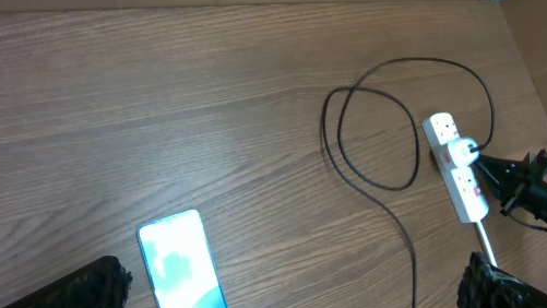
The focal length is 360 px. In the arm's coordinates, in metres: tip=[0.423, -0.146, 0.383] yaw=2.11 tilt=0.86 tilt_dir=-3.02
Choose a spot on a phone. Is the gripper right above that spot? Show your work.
Phone: pixel (181, 270)
Spot straight below the gripper: (160, 265)
Offset right in the image ~ 0.025 m
Offset up in the image ~ -0.005 m
Image right, in the arm's axes = (cos(yaw), sin(yaw)) = (cos(2.11), sin(2.11)) = (-0.513, 0.858)
Image up, in the arm's axes = (-sin(yaw), cos(yaw)) = (-0.858, -0.513)
Move = offset right * image right + offset up * image up = 0.025 * (-0.513, 0.858) + (-0.005) * (-0.858, -0.513) = (-0.009, 0.024) m
Target = tip + move = (0.423, -0.146) + (-0.009, 0.024) = (0.414, -0.122) m
Distance to move = sqrt((-0.009)**2 + 0.024**2) = 0.026 m
Lined up (within 0.02 m)? 0.026 >= 0.02, so no
